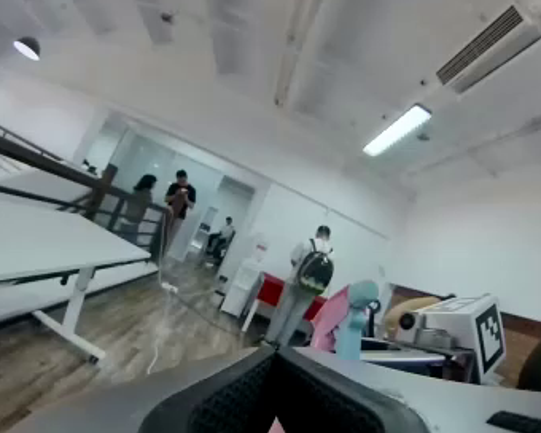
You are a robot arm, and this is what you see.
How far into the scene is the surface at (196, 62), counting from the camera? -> The camera is 477.3cm from the surface at (196, 62).
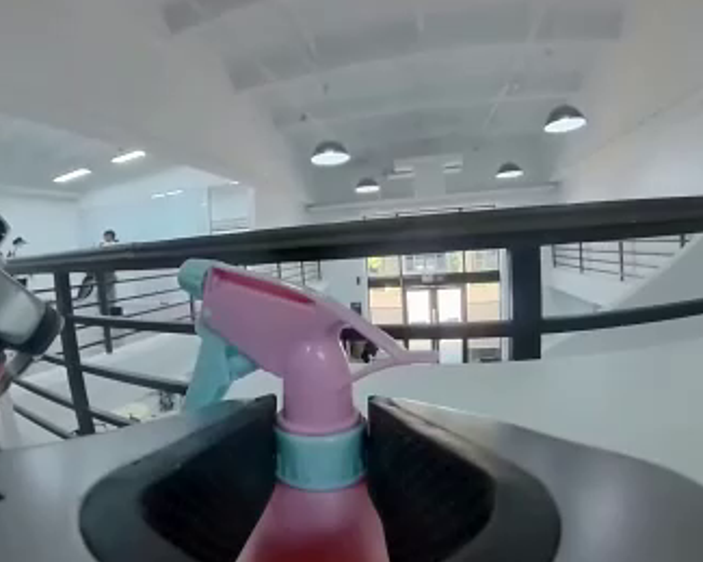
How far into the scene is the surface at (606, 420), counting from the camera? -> The camera is 39.3cm from the surface at (606, 420).
